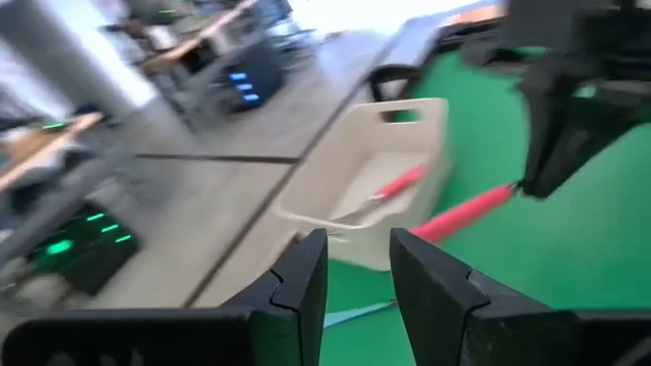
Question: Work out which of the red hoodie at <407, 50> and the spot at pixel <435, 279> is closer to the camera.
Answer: This image doesn't seem to have a red hoodie in it.

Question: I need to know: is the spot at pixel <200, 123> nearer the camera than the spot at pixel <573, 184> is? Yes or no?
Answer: No

